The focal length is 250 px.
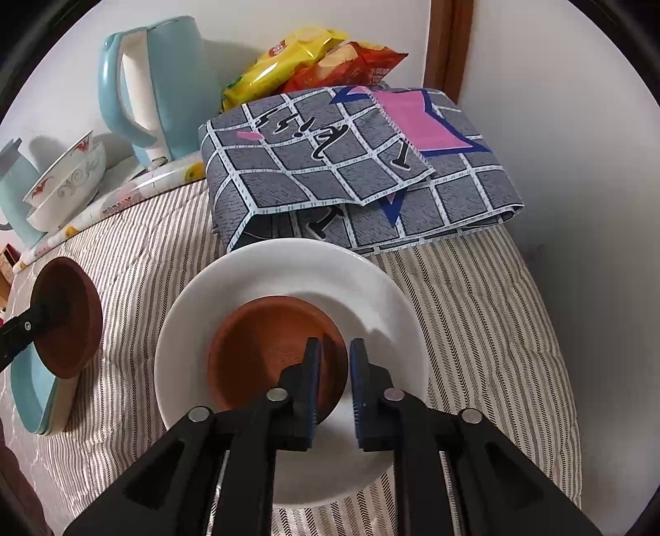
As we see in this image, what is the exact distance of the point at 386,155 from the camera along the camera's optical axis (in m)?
0.192

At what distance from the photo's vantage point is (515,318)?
0.533 feet

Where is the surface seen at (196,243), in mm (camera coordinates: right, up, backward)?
(-123, 34, -202)

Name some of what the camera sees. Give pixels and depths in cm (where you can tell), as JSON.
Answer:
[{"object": "kettle", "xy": [156, 82]}, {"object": "turquoise plate", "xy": [32, 396]}, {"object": "brown saucer", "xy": [69, 322]}, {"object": "white plate", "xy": [289, 268], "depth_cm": 12.8}, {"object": "folded checked cloth", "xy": [350, 164], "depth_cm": 19.0}]

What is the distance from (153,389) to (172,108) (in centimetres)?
28.7

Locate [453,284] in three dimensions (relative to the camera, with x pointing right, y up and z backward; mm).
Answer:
(90, -3, -178)

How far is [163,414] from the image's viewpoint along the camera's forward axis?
81 millimetres

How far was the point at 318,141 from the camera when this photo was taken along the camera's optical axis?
0.194 m

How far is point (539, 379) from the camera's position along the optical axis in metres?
0.136

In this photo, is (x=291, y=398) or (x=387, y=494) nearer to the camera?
(x=291, y=398)

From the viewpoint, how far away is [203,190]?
9.28 inches

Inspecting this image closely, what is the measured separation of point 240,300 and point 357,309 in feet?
0.200

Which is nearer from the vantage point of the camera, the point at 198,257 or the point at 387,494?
the point at 387,494

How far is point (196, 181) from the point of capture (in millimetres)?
247

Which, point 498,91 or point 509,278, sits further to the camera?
point 498,91

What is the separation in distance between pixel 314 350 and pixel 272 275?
0.154 feet

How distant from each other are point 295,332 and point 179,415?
0.073m

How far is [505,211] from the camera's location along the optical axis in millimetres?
166
